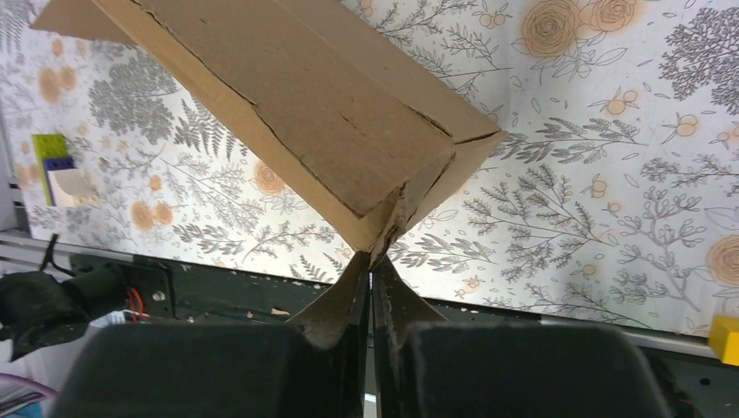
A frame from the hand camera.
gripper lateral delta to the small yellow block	0.25m right
